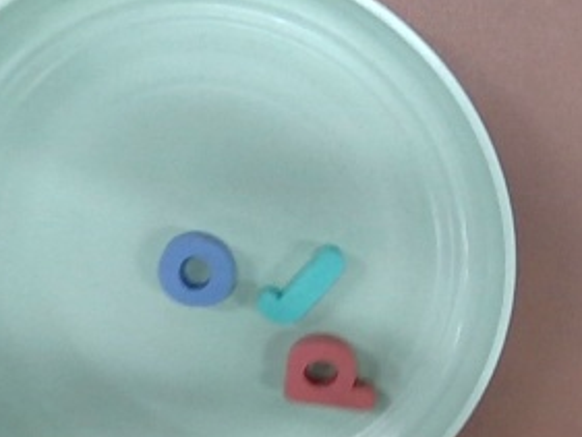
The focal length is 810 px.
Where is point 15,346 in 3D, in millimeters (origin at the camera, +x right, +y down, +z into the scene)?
(-96, 45, 274)

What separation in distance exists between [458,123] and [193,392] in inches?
5.10

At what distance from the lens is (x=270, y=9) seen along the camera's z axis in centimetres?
24.3

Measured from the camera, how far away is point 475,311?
25.7 cm

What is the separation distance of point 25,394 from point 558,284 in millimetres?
190

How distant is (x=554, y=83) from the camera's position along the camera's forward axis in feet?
0.853

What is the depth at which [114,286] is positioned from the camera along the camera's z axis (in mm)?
272

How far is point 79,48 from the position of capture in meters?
0.247

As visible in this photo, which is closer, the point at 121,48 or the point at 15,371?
the point at 121,48

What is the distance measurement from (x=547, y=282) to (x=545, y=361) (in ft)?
0.099

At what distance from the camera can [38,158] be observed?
258 mm

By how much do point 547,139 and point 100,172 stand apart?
144 mm

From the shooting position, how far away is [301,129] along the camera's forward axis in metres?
0.258

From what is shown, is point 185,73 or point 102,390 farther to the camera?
point 102,390

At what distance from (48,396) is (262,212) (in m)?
0.101

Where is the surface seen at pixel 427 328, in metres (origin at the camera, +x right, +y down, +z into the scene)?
(0.046, 0.037, 0.268)

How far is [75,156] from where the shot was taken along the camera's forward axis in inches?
10.25

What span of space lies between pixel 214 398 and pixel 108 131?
0.099 meters

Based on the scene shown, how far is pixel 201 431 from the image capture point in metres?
0.285

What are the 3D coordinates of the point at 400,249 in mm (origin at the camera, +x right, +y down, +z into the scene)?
(36, 11, 266)
